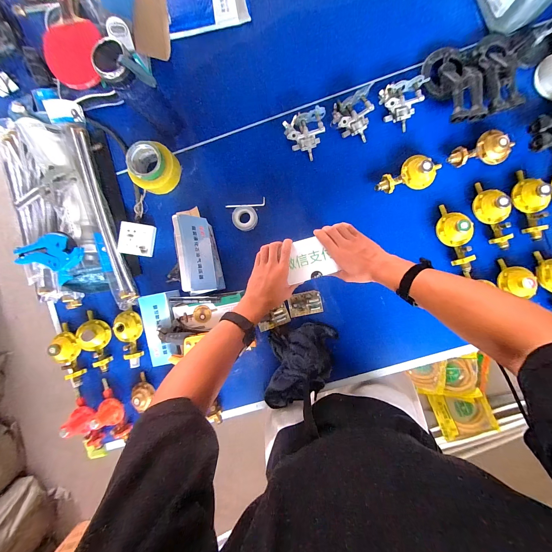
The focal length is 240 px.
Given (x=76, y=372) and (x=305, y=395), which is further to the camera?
(x=76, y=372)

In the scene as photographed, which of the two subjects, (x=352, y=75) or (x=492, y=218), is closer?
(x=492, y=218)

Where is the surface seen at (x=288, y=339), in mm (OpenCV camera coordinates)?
(34, 166, 641)

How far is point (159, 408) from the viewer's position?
0.979 feet

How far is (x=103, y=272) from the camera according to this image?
0.64m

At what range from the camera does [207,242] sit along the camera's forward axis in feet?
1.93

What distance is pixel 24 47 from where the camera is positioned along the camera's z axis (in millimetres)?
636

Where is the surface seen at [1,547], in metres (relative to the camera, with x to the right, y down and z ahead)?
(-1.415, 1.401, 1.260)

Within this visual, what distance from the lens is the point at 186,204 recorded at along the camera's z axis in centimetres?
67.9

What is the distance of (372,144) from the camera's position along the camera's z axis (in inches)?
24.93

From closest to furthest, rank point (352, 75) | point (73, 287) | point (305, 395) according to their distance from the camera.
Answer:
point (305, 395) → point (73, 287) → point (352, 75)

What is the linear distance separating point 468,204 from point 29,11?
4.168ft

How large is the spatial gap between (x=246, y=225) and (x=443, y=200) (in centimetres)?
51.0

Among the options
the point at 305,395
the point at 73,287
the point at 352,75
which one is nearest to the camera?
the point at 305,395

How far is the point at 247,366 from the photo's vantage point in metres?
0.68

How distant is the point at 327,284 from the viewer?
2.136 ft

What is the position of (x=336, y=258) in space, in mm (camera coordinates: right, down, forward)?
(130, -37, 526)

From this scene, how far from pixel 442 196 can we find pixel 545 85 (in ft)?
1.15

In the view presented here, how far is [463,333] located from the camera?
0.34 metres

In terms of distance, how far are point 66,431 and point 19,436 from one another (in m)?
1.48

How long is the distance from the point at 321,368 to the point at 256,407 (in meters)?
0.21

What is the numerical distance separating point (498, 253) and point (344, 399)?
0.53m
